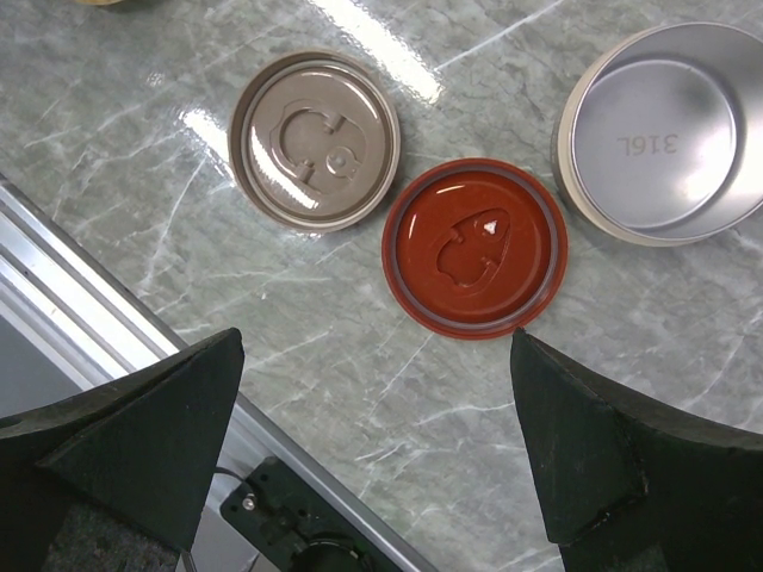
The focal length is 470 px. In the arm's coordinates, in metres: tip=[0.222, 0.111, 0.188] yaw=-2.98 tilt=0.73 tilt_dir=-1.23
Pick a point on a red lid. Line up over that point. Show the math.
Red lid: at (475, 232)
Where the gripper would land: (426, 270)
Error right in the picture ≈ 0.032 m
Error up in the picture ≈ 0.025 m
Picture right, in the arm's axes = (cos(yaw), sin(yaw)) = (cos(-2.98), sin(-2.98)) = (-0.987, -0.161)
Picture up, in the arm's axes = (-sin(yaw), cos(yaw)) = (0.161, -0.987)
Move = error right × picture right + error up × picture up = 0.032 × (-0.987, -0.161) + 0.025 × (0.161, -0.987) = (-0.028, -0.030) m
New position = tip + move = (0.222, 0.111) + (-0.028, -0.030) = (0.194, 0.081) m
Length of the move = √((-0.028)² + (-0.030)²) = 0.041 m
Lined up already (within 0.02 m)? 0.041 ≥ 0.02, so no
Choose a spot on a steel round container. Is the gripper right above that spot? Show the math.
Steel round container: at (658, 149)
Where the gripper would land: (426, 270)
Error right in the picture ≈ 0.141 m
Error up in the picture ≈ 0.076 m
Picture right, in the arm's axes = (cos(yaw), sin(yaw)) = (cos(-2.98), sin(-2.98)) = (-0.987, -0.161)
Picture up, in the arm's axes = (-sin(yaw), cos(yaw)) = (0.161, -0.987)
Move = error right × picture right + error up × picture up = 0.141 × (-0.987, -0.161) + 0.076 × (0.161, -0.987) = (-0.127, -0.098) m
New position = tip + move = (0.222, 0.111) + (-0.127, -0.098) = (0.095, 0.013) m
Length of the move = √((-0.127)² + (-0.098)²) = 0.160 m
Lined up (within 0.02 m)? 0.160 ≥ 0.02, so no
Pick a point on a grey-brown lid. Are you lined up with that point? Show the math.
Grey-brown lid: at (314, 137)
Where the gripper would land: (426, 270)
Error right in the picture ≈ -0.077 m
Error up in the picture ≈ 0.089 m
Picture right, in the arm's axes = (cos(yaw), sin(yaw)) = (cos(-2.98), sin(-2.98)) = (-0.987, -0.161)
Picture up, in the arm's axes = (-sin(yaw), cos(yaw)) = (0.161, -0.987)
Move = error right × picture right + error up × picture up = -0.077 × (-0.987, -0.161) + 0.089 × (0.161, -0.987) = (0.090, -0.075) m
New position = tip + move = (0.222, 0.111) + (0.090, -0.075) = (0.312, 0.036) m
Length of the move = √(0.090² + (-0.075)²) = 0.117 m
Lined up (within 0.02 m)? 0.117 ≥ 0.02, so no
